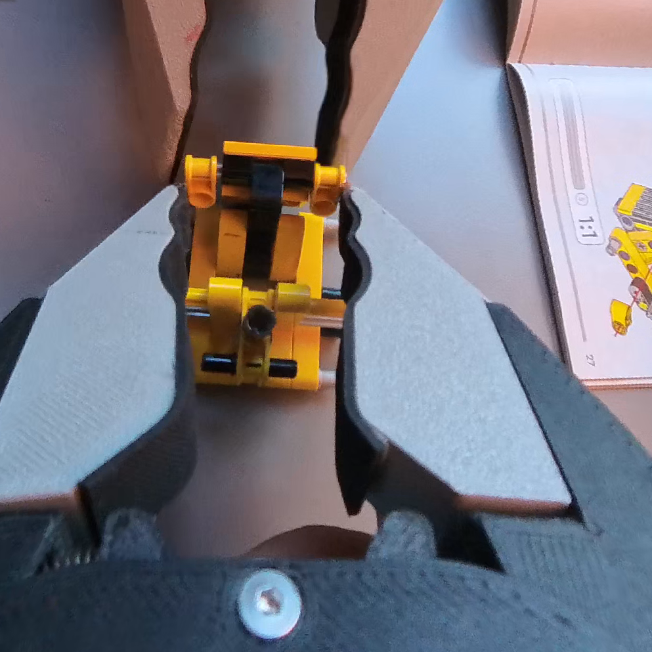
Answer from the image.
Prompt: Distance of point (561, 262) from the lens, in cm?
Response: Its depth is about 18.7 centimeters.

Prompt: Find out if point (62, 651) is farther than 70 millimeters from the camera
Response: nope

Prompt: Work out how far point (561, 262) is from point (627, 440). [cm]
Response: I'd say 12.2 centimeters.

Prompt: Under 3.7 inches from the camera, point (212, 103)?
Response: nope

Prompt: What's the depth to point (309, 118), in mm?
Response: Looks like 180 millimeters.

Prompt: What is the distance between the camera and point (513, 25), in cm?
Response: Maybe 19.2 centimeters.

